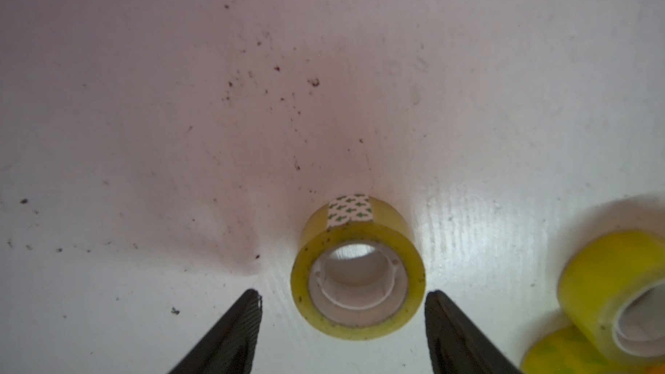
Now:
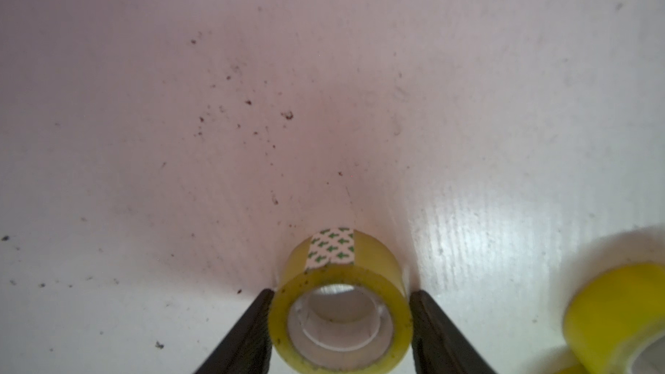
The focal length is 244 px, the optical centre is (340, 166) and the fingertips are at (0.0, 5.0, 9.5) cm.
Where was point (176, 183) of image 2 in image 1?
[201, 147]
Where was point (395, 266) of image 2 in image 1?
[409, 229]
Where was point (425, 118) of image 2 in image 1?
[443, 88]
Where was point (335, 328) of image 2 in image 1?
[350, 291]
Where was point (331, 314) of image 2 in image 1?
[346, 278]
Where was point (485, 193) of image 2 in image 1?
[494, 162]
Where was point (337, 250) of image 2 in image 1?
[356, 211]
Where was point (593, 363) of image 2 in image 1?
[584, 319]
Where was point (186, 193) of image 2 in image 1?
[210, 158]
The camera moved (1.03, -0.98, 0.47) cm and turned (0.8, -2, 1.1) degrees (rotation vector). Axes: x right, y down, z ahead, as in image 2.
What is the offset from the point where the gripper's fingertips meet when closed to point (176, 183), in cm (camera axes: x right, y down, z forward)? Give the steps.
Match in image 1: (201, 147)
Lens distortion: small
Without the rotation = (201, 147) rotated by (-0.8, 2, -1.1) degrees = (212, 153)
Shift in x = 212 − 176 = 36 px
Pixels from centre = 212 − 340 = -128 px
Depth = (focal length × move right − pixels from centre × move ahead) ÷ shift = (244 × 1.03 − (-128) × 0.47) ÷ 36 = (251.32 − (-60.16)) ÷ 36 = 311.48 ÷ 36 = 8.7 cm
Right of the camera = (x − centre x) × depth ÷ focal length = (176 − 340) × 8.7 ÷ 244 = -5.8 cm
Down from the camera = (y − centre y) × depth ÷ focal length = (183 − 166) × 8.7 ÷ 244 = 0.6 cm
From the fingertips = (right, down, depth) − fingertips = (-5.8, 0.6, 8.7) − (0.0, 5.0, 9.5) = (-5.8, -4.4, -0.8) cm
Between the fingers? no
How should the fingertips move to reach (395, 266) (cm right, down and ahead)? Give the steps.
Match in image 1: (409, 229)
Lens distortion: small
Without the rotation = (409, 229) rotated by (-0.8, 2, -1.1) degrees = (420, 232)
Shift in y = 232 − 266 = -34 px
Pixels from centre = 232 − 166 = 66 px
Depth = (focal length × move down − pixels from centre × move ahead) ÷ shift = (244 × (-0.98) − 66 × 0.47) ÷ (-34) = (-239.12 − 31.02) ÷ (-34) = -270.14 ÷ (-34) = 7.9 cm
Right of the camera ≈ 1.8 cm
Down from the camera ≈ 3.0 cm
From the fingertips = (right, down, depth) − fingertips = (1.8, 3.0, 7.9) − (0.0, 5.0, 9.5) = (1.8, -2.0, -1.6) cm
Between the fingers? no
